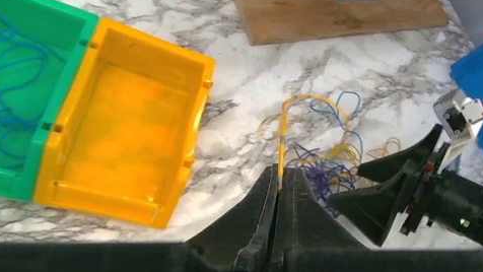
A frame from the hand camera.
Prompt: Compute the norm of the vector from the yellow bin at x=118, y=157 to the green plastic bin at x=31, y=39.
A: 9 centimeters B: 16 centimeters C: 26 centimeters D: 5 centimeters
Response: B

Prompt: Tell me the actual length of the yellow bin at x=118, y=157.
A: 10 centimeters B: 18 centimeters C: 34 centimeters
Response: B

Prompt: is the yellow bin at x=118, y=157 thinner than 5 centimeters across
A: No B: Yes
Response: A

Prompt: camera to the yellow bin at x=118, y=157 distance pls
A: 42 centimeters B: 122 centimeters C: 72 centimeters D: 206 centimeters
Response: A

